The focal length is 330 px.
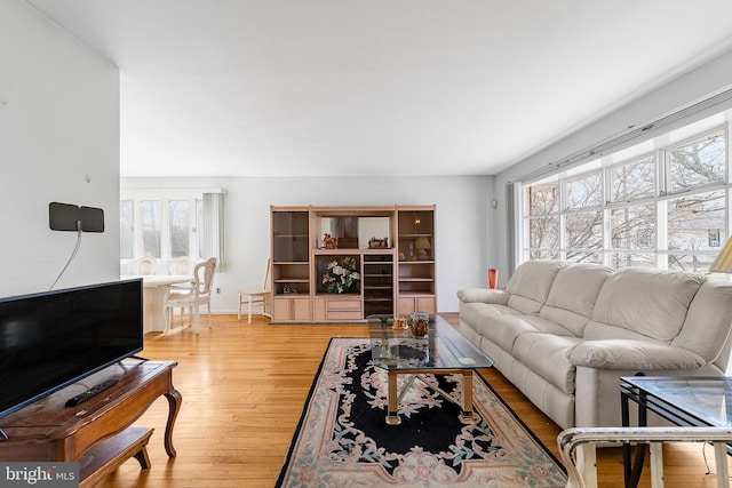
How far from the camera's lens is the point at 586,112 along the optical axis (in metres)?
3.01

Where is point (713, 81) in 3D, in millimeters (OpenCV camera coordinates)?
(2265, -1060, 2127)

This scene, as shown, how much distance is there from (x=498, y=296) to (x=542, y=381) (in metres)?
1.83

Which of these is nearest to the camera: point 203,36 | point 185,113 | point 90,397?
point 90,397

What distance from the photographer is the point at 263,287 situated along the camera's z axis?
5.85 meters

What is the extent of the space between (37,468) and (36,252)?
977mm

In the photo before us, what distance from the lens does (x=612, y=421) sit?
192cm

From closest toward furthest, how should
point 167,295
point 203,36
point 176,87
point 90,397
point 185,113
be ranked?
point 90,397
point 203,36
point 176,87
point 185,113
point 167,295

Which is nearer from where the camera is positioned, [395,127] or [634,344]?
[634,344]

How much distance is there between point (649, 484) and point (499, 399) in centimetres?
98

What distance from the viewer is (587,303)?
9.41 feet

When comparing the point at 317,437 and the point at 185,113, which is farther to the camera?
the point at 185,113

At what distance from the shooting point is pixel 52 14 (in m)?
1.67

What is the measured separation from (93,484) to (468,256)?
545 cm

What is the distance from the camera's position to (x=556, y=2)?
1632 millimetres

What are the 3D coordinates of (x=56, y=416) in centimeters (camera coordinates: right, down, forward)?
(-127, 71, 133)

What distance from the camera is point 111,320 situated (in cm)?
180

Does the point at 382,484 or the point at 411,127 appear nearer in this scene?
the point at 382,484

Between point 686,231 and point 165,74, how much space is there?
13.8 ft

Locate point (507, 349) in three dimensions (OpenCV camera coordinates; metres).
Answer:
(1.23, 0.92, 2.84)

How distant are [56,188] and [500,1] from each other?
98.0 inches

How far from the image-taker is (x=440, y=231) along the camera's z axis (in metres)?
5.89

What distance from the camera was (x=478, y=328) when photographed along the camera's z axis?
11.5 feet
